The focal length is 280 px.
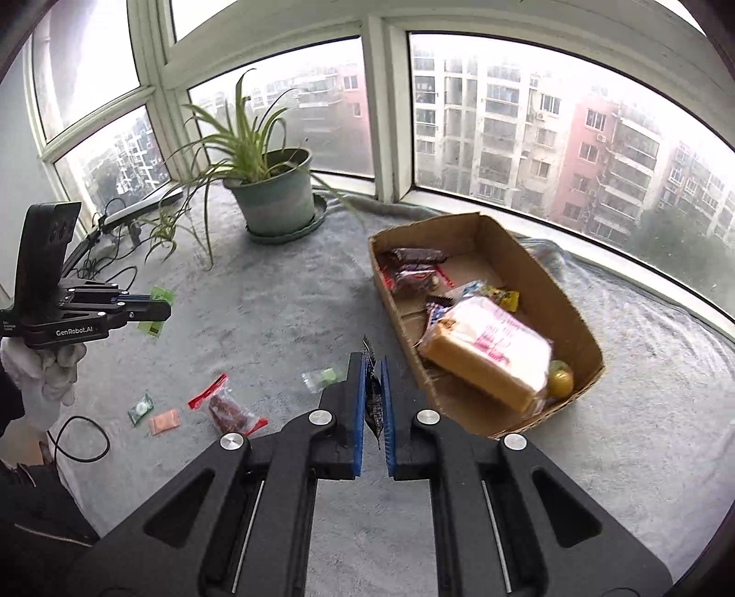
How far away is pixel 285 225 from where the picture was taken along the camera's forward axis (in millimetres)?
432

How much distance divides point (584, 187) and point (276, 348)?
0.486 metres

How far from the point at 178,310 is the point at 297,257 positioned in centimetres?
20.7

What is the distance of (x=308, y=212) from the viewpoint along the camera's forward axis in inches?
17.92

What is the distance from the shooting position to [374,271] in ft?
1.051

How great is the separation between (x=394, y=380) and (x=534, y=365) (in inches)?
6.74

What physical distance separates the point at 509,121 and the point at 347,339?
0.376 meters

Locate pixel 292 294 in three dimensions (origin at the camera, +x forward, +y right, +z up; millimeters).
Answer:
(365, -101, -6)

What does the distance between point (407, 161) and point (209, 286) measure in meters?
0.382

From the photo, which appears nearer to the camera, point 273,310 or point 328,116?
point 273,310

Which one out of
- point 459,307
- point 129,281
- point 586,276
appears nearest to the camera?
point 459,307

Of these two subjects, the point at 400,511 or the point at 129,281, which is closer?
the point at 400,511

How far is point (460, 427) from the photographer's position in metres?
0.074

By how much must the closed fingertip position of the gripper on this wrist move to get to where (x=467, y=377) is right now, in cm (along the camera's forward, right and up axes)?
(9.1, 8.2, -3.7)

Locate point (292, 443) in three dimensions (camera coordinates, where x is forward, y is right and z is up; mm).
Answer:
(65, -20, -40)

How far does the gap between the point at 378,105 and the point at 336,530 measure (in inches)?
19.78

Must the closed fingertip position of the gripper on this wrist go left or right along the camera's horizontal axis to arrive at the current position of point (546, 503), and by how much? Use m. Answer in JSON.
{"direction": "right", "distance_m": 0.045}

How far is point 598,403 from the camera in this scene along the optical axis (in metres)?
0.215

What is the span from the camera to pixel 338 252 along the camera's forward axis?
41.5 cm

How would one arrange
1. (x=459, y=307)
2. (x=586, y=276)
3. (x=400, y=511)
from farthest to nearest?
(x=586, y=276) > (x=459, y=307) > (x=400, y=511)

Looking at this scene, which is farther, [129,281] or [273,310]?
[129,281]

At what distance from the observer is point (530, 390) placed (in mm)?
187

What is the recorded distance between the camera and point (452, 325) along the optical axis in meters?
0.231

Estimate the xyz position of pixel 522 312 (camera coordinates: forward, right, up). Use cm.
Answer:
(30.8, 18.7, -2.7)

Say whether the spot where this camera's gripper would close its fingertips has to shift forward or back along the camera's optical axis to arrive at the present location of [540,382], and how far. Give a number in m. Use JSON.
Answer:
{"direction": "forward", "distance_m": 0.061}

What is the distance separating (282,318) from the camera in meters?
0.340

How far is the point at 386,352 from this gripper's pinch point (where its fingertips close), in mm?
169
